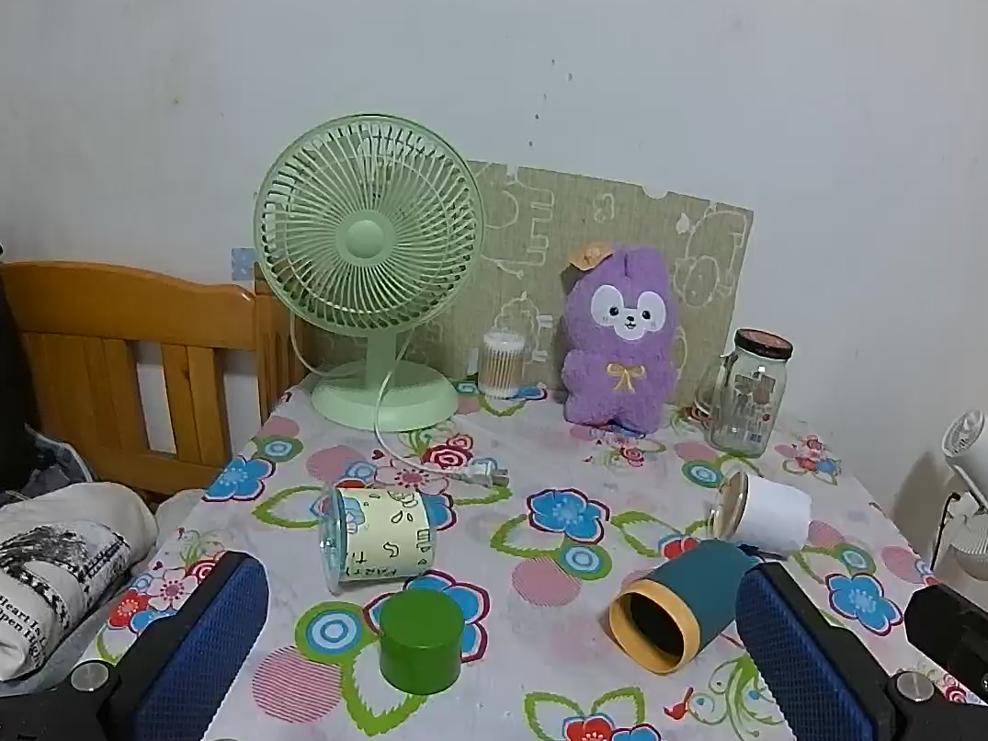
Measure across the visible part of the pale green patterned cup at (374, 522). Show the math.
True span ≈ 7.0 cm
Edges: (368, 485), (385, 583)
Span in the image = √((385 - 368)² + (583 - 485)²) = 99 px
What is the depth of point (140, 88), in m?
0.60
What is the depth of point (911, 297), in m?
0.70
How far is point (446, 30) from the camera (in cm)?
58.7
